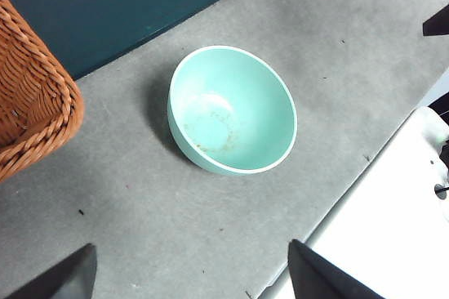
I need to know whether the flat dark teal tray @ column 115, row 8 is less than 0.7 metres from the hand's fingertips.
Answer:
Yes.
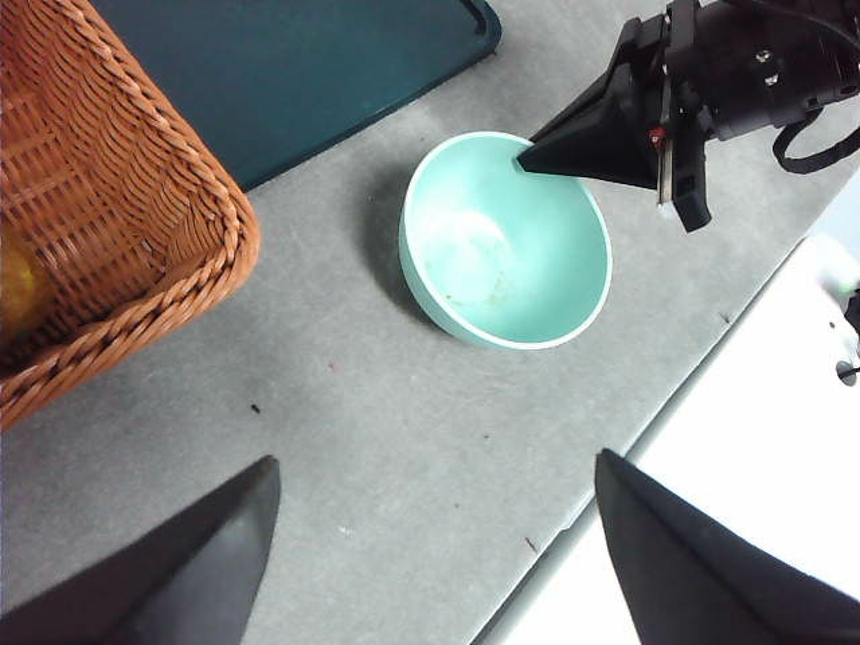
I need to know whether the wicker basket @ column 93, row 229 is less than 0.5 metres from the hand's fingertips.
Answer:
Yes.
